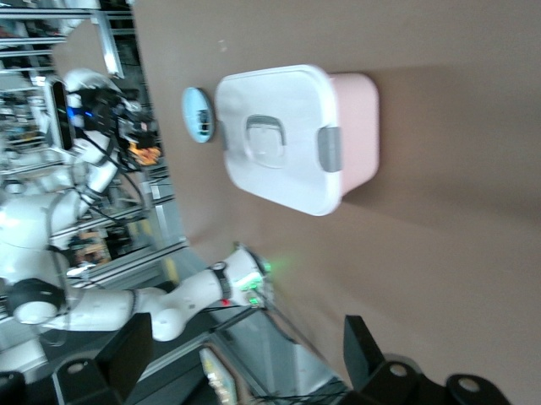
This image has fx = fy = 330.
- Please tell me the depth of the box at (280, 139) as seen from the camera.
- 22in.
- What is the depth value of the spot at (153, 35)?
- 48in.
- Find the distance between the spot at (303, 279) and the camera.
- 36in.
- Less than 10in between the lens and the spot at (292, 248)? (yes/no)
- No.
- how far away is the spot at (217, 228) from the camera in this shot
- 51in.
